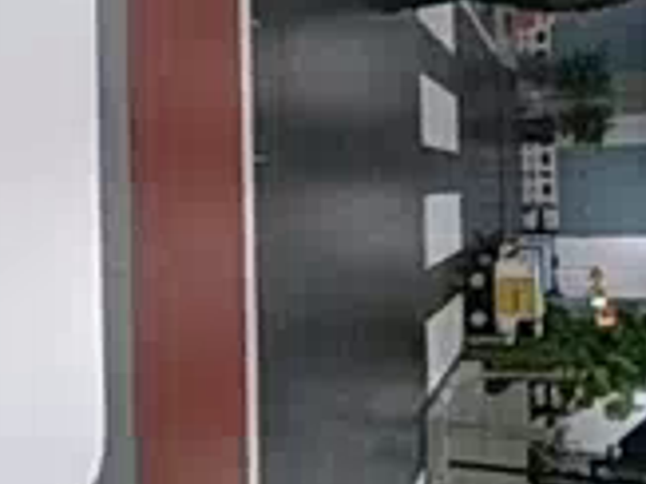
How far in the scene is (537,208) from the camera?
14775mm

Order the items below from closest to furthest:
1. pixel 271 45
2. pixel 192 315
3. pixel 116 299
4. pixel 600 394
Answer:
1. pixel 116 299
2. pixel 192 315
3. pixel 271 45
4. pixel 600 394

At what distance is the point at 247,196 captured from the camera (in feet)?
10.482

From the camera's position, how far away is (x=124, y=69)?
90.24 inches

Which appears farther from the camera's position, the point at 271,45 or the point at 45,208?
the point at 271,45

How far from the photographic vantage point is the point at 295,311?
3.741 m

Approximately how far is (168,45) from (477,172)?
7301 mm

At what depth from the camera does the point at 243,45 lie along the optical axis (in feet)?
10.347

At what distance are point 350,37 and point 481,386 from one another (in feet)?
15.930

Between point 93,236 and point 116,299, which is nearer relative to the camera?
point 93,236

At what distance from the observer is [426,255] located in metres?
6.713

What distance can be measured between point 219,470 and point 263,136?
1236mm

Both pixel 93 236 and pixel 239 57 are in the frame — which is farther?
pixel 239 57

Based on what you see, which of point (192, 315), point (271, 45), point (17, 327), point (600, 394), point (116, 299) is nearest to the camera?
point (17, 327)

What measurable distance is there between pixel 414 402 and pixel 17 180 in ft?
19.140

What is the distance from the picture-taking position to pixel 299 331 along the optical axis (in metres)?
3.780

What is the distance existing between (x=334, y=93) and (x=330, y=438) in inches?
65.59

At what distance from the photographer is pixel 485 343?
856.6cm

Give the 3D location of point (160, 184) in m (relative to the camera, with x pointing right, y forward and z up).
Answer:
(-0.489, 2.528, 0.172)

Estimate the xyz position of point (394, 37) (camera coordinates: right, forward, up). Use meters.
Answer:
(0.452, 5.699, 1.350)

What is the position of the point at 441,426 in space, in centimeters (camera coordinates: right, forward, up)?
(81.8, 663.7, -131.6)

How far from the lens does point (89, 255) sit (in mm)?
550

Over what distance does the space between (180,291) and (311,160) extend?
4.720 ft
